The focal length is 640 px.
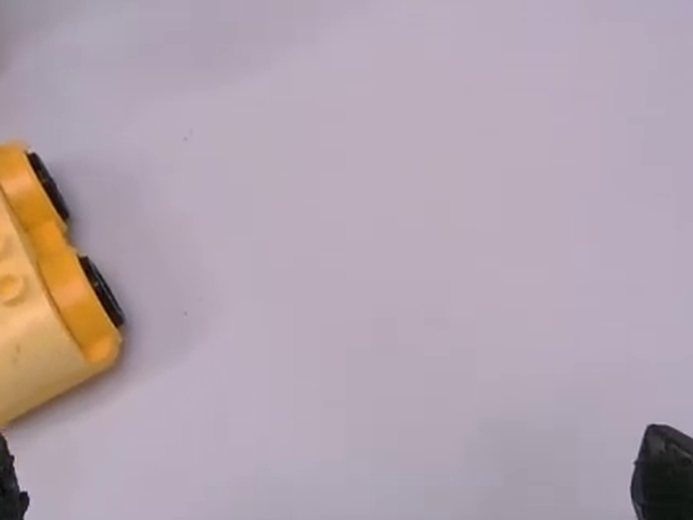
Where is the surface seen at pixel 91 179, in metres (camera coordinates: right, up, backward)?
(-0.099, 0.031, -0.244)

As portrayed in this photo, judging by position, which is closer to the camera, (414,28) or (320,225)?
(320,225)

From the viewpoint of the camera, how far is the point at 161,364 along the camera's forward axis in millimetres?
215

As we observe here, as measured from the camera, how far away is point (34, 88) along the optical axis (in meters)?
0.261

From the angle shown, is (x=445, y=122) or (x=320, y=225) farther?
(x=445, y=122)

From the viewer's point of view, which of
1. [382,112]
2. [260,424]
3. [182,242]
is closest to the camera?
[260,424]

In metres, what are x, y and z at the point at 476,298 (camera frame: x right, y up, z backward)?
(0.047, -0.014, -0.233)

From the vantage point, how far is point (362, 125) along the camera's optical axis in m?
0.263

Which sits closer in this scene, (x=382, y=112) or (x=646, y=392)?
(x=646, y=392)

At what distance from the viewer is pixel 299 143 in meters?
0.257

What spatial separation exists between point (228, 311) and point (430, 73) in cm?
13.8

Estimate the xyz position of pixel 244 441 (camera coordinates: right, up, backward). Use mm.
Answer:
(-33, -58, -206)

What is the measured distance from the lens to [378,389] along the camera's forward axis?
0.217 m

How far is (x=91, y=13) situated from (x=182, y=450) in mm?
200

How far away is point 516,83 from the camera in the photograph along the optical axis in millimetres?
279

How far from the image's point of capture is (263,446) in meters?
0.206

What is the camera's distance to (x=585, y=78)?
283 mm

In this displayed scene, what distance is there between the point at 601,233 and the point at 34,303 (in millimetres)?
201

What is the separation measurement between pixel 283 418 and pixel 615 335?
0.397ft

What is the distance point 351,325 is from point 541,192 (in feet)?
0.312

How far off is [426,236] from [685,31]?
17.3 centimetres

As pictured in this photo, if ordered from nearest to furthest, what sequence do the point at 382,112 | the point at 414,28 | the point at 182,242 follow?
the point at 182,242
the point at 382,112
the point at 414,28

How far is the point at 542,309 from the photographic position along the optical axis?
233 mm
